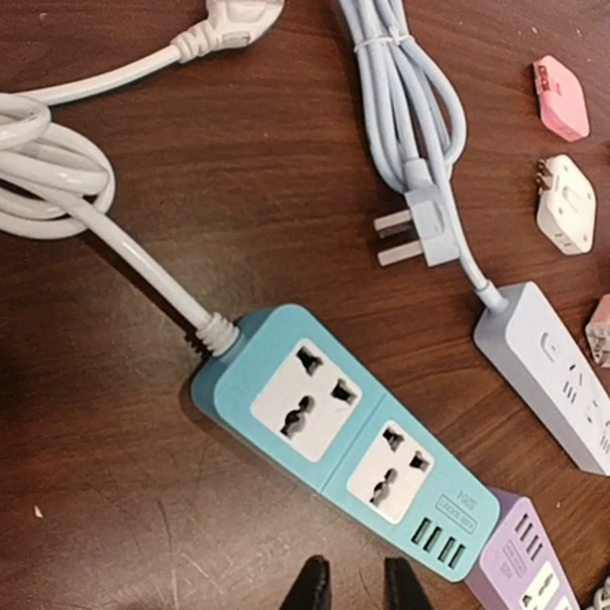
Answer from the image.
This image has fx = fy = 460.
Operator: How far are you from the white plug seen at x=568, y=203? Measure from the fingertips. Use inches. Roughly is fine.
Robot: 11
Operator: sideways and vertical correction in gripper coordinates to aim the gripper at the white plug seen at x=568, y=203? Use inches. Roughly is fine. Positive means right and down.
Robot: (6, -2)
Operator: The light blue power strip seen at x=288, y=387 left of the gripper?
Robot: yes
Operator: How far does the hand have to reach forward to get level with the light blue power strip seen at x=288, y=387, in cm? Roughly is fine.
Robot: 7
